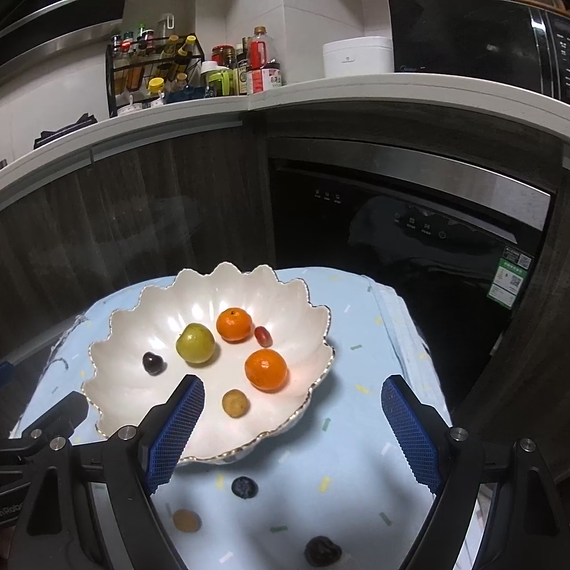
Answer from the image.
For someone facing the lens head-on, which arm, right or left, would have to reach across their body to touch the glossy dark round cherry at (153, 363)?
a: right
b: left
b
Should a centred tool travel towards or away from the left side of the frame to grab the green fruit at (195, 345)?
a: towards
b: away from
a
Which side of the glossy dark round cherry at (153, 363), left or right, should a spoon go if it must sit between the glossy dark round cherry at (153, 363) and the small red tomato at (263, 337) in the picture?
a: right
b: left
a
